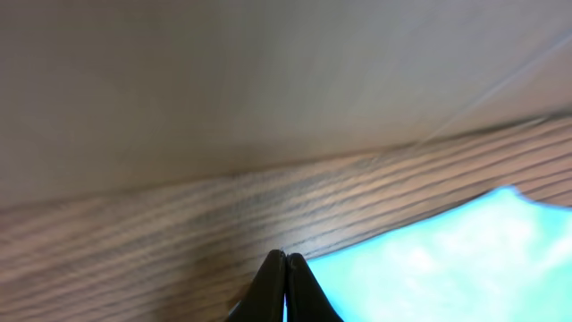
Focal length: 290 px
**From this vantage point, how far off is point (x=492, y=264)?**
6.8 in.

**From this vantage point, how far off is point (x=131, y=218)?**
6.6 in.

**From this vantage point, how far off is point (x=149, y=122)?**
4.2 in.

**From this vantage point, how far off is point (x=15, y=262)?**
6.1 in.

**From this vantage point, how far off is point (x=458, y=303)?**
6.4 in.

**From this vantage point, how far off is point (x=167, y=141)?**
4.9 in.

